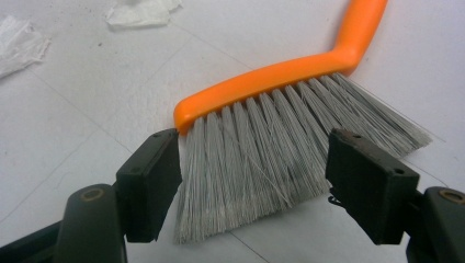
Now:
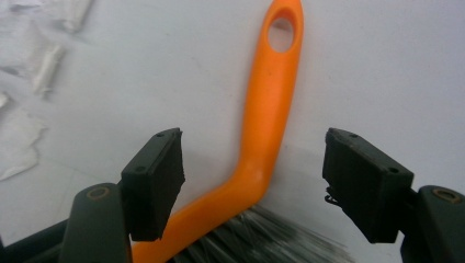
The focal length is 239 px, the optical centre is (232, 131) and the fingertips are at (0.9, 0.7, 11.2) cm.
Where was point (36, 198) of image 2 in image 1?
[155, 46]
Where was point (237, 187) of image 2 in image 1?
[336, 55]
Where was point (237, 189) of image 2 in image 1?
[336, 55]
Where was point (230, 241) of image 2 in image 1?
[327, 97]
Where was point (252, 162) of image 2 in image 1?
[348, 44]
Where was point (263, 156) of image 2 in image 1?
[357, 43]
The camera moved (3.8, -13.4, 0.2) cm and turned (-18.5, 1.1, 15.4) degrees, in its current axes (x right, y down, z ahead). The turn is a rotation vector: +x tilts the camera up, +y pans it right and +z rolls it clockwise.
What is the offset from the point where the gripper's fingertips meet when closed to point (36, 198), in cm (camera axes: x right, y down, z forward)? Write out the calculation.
Match in image 1: (155, 46)
Lens distortion: small
With the camera's turn undone = (155, 46) rotated by (18.5, -1.1, -15.4) degrees = (101, -25)
Disparity in y = -25 − 198 = -223 px
Pixels from centre = -25 − 131 = -156 px
Depth = (focal length × move down − pixels from centre × move ahead) ÷ disparity = (239 × (-13.4) − (-156) × 0.2) ÷ (-223) = (-3202.6 − (-31.2)) ÷ (-223) = -3171.4 ÷ (-223) = 14.2 cm
Right of the camera = (x − centre x) × depth ÷ focal length = (36 − 232) × 14.2 ÷ 239 = -11.6 cm
Down from the camera = (y − centre y) × depth ÷ focal length = (198 − 131) × 14.2 ÷ 239 = 4.0 cm
From the fingertips = (right, down, depth) − fingertips = (-11.6, 4.0, 14.2) − (0.9, 0.7, 11.2) = (-12.5, 3.3, 3.0) cm
Is that point where the fingertips would close? no
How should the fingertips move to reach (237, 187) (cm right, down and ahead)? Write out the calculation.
Match in image 1: (336, 55)
Lens distortion: small
With the camera's turn undone = (336, 55) rotated by (18.5, -1.1, -15.4) degrees = (311, -73)
Disparity in y = -73 − 187 = -260 px
Pixels from centre = -73 − 131 = -204 px
Depth = (focal length × move down − pixels from centre × move ahead) ÷ disparity = (239 × (-13.4) − (-204) × 0.2) ÷ (-260) = (-3202.6 − (-40.8)) ÷ (-260) = -3161.8 ÷ (-260) = 12.2 cm
Right of the camera = (x − centre x) × depth ÷ focal length = (237 − 232) × 12.2 ÷ 239 = 0.3 cm
Down from the camera = (y − centre y) × depth ÷ focal length = (187 − 131) × 12.2 ÷ 239 = 2.9 cm
From the fingertips = (right, down, depth) − fingertips = (0.3, 2.9, 12.2) − (0.9, 0.7, 11.2) = (-0.6, 2.2, 1.0) cm
Is that point where the fingertips would close? no
